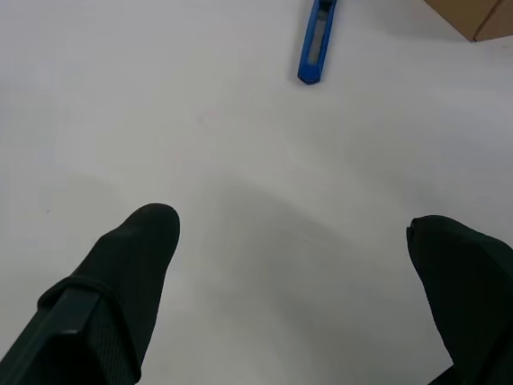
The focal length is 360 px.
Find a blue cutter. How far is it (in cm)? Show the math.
Location: (313, 56)
Endpoints: (306, 34), (329, 39)
Span in pixels = √((329 − 306)² + (39 − 34)²) = 24 px
Actual span ≈ 1.4 cm
Depth = focal length × actual span / span in pixels = 360 × 1.4 / 24 = 21.0 cm
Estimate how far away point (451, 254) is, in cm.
8.0
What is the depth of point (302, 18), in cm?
22.1
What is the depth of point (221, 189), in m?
0.153
